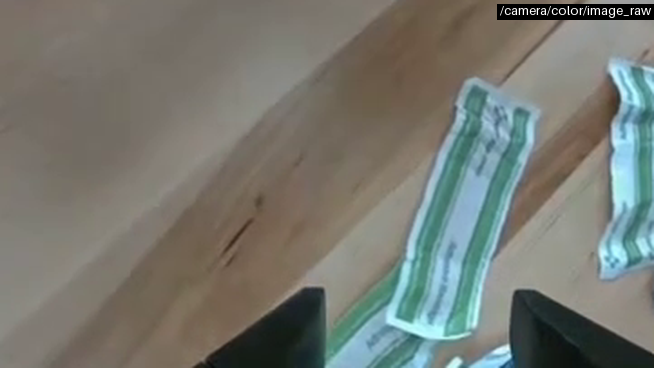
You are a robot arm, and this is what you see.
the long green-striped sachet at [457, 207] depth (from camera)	193 mm
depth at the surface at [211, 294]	167 mm
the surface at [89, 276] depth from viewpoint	156 mm
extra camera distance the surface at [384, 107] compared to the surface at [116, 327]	26 mm
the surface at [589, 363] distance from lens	72 mm
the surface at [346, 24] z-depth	180 mm
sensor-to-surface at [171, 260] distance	163 mm
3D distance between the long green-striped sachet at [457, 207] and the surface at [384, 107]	41 mm
